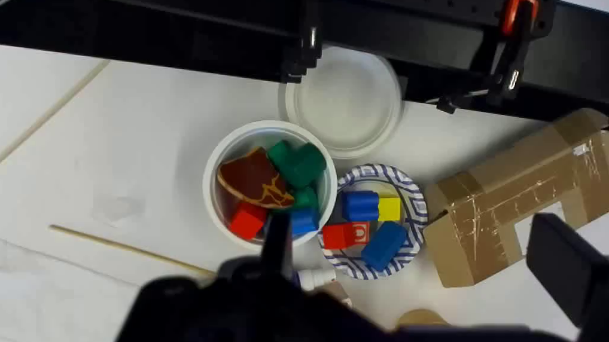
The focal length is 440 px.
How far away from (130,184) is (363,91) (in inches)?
12.43

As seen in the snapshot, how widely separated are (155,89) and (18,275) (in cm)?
27.4

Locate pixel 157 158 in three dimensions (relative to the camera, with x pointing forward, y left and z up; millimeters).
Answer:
(548, 179, 15)

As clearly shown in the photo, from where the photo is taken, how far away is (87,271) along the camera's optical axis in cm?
54.9

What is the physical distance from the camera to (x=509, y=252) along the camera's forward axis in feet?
1.897

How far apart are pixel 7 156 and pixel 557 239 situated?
57.3 centimetres

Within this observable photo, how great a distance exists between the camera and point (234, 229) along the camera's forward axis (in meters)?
0.511

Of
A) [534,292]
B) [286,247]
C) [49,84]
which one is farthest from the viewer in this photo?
[534,292]

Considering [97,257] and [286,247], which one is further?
[97,257]

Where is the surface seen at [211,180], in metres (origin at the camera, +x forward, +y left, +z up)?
(0.518, 0.108, -0.012)

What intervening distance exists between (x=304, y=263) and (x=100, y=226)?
0.258m

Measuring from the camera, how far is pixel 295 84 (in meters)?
0.546

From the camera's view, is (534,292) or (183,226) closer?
(183,226)

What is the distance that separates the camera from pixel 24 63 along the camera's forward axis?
0.516 metres

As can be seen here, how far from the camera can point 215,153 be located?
0.507m

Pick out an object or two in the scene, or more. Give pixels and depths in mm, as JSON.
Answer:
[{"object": "white bowl", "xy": [212, 174], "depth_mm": 519}]

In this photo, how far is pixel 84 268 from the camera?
1.797ft

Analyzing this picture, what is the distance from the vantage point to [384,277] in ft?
1.997
